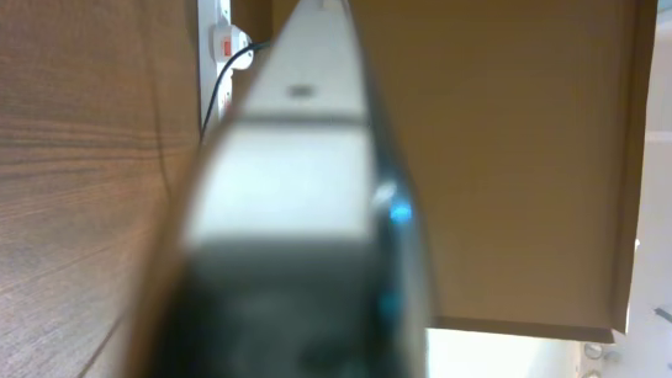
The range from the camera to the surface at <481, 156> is 86 centimeters.
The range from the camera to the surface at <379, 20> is 84 centimeters.
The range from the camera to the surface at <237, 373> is 8 centimeters.
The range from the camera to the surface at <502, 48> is 82 centimeters.
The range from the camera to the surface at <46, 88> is 27 centimeters.
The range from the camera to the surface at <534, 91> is 83 centimeters.
